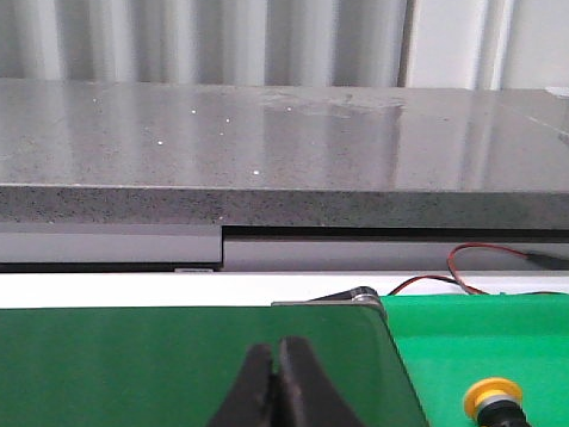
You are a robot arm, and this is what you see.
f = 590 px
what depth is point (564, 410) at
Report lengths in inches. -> 16.3 in
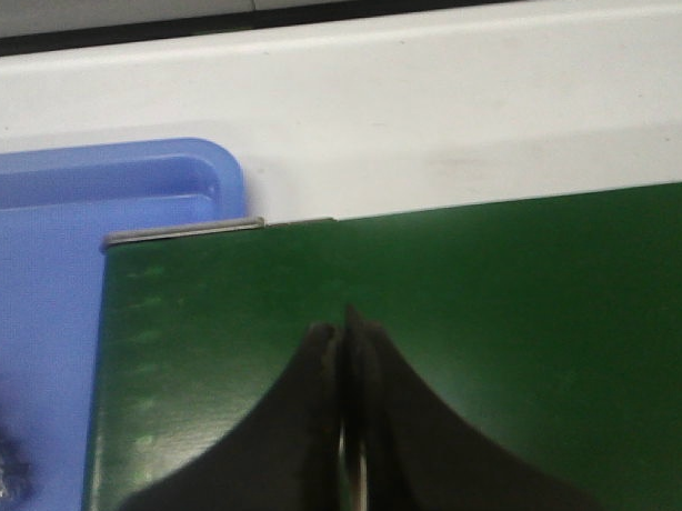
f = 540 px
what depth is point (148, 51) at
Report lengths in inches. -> 15.3 in
